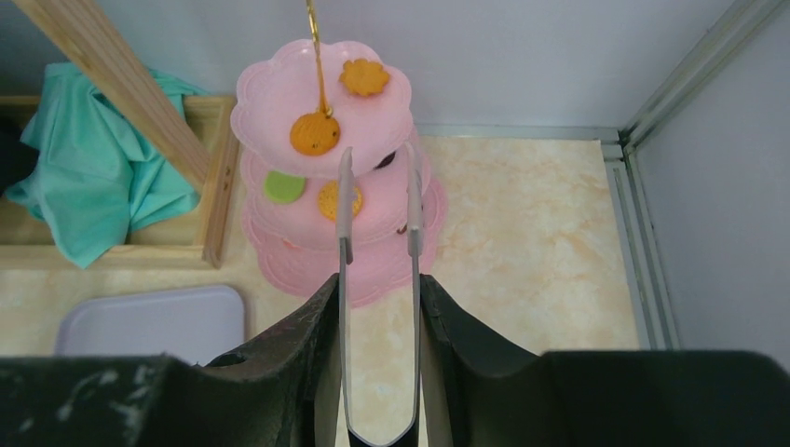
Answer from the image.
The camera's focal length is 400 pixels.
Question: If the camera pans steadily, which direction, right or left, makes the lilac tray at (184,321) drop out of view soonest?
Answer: right

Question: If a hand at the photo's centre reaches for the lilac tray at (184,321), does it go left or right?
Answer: left

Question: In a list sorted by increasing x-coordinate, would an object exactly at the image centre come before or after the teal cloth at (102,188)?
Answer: after

